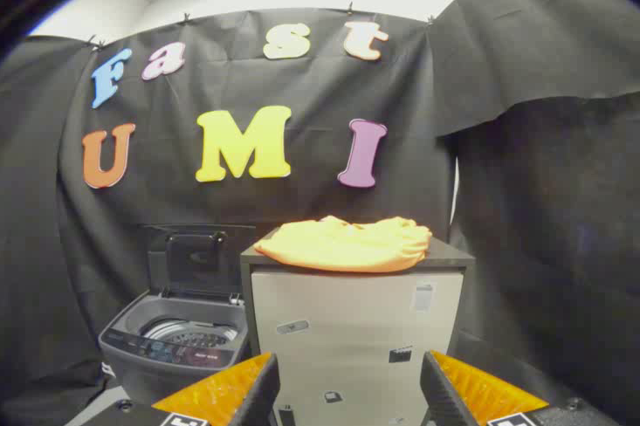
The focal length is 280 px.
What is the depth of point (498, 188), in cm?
76.3
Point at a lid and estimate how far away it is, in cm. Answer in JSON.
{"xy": [193, 249], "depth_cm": 68.0}
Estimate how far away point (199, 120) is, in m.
0.841
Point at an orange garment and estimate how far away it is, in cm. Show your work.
Position in the image: (329, 244)
Endpoints: (258, 242), (428, 246)
Apparent size = √((428 - 258)² + (246 - 242)²) = 170 px
True size ≈ 27.5 cm
Depth = focal length · true size / apparent size = 280 · 27.5 / 170 = 45.3 cm
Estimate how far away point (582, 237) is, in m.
0.480
